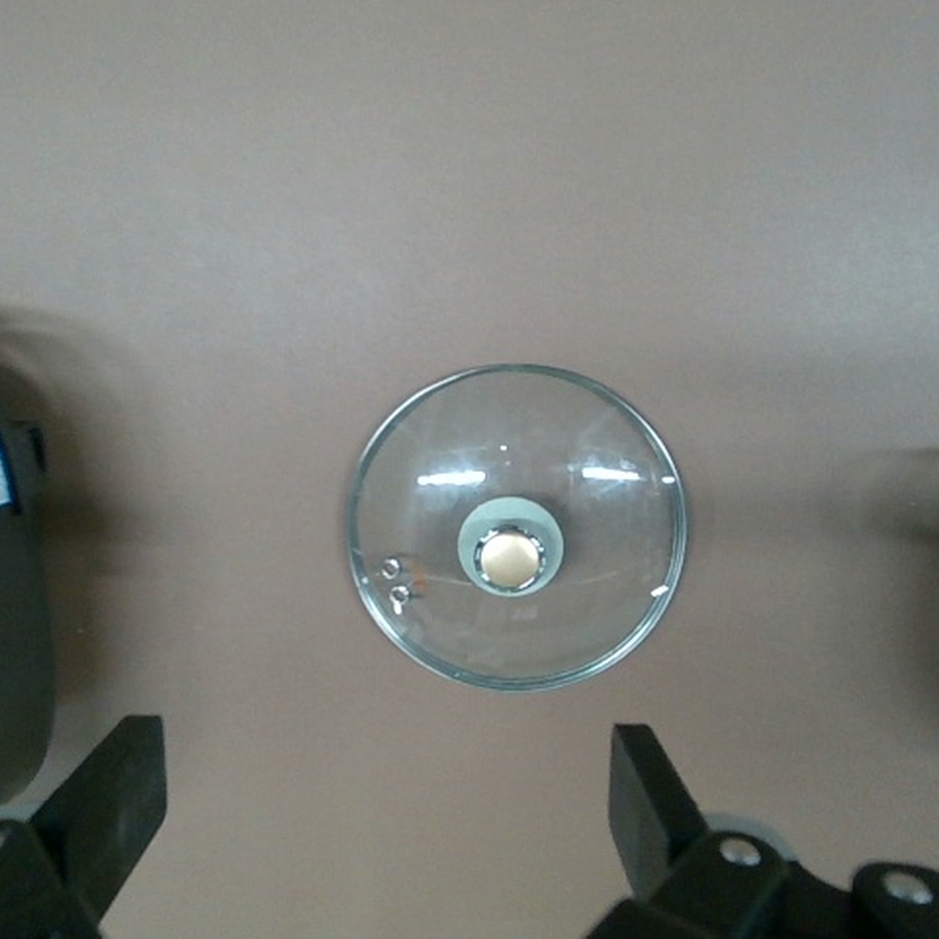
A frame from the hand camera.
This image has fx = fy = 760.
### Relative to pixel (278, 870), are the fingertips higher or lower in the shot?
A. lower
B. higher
B

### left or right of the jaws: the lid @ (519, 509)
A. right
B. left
A

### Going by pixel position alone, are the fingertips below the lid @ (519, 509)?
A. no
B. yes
B

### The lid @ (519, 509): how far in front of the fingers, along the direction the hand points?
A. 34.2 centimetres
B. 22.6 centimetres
A

